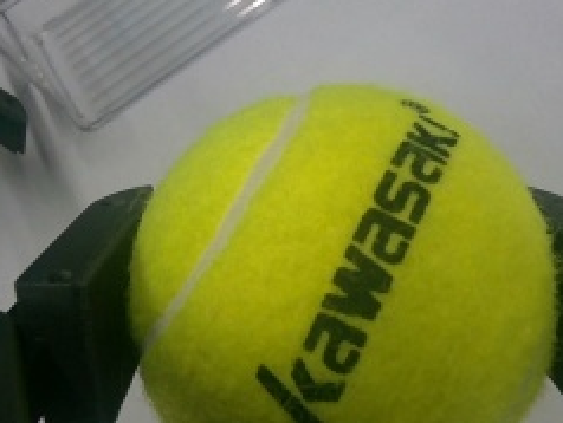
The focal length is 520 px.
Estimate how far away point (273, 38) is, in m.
0.245
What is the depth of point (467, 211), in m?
0.068
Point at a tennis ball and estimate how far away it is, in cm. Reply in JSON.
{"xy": [344, 272], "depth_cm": 6.4}
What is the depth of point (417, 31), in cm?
22.4
